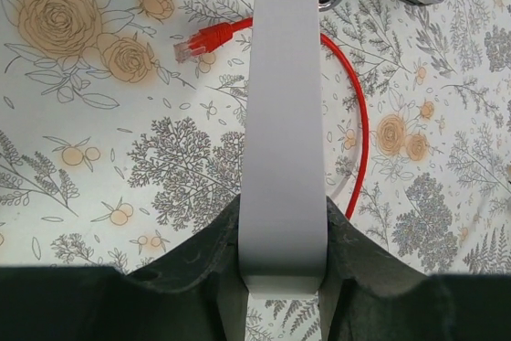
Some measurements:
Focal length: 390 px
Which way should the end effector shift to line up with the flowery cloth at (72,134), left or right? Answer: left
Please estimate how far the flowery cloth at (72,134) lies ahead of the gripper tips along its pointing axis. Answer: 7.4 cm
